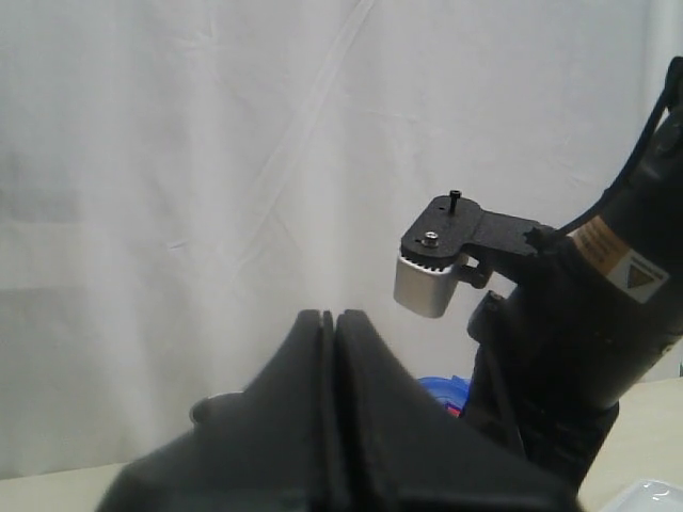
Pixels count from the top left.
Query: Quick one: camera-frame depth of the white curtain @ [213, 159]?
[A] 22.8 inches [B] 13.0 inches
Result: A
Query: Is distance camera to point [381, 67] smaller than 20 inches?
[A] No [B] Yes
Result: A
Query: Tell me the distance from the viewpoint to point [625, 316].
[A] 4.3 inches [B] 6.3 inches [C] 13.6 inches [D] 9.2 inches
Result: D
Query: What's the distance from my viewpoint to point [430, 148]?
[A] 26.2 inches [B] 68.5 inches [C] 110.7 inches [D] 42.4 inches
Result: A
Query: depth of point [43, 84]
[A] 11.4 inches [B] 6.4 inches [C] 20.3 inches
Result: C
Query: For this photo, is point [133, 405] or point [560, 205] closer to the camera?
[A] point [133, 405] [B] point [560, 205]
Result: A
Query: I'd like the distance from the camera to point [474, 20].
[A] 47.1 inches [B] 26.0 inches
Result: B
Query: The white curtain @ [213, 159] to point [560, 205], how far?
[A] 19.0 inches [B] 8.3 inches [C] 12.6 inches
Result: A
